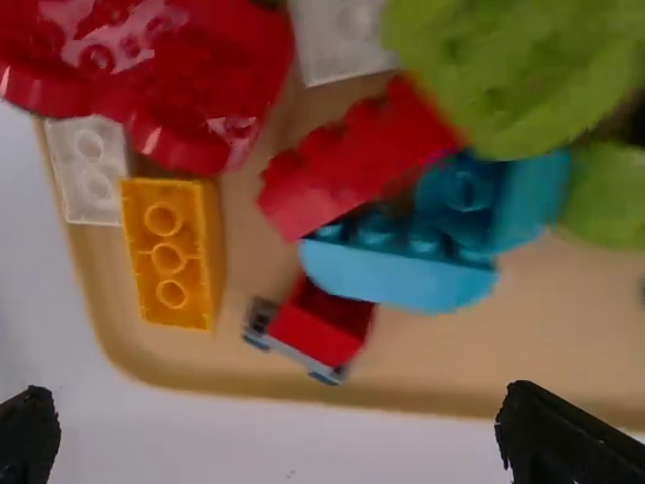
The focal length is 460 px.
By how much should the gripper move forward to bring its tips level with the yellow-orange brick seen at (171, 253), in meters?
approx. 0.093 m

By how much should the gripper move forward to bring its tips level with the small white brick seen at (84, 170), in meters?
approx. 0.108 m

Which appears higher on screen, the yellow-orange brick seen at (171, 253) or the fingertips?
the yellow-orange brick seen at (171, 253)

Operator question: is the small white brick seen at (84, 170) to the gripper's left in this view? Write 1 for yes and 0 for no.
1

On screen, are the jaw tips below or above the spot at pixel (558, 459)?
above

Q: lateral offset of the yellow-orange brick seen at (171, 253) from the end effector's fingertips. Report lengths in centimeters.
left by 4.3 cm

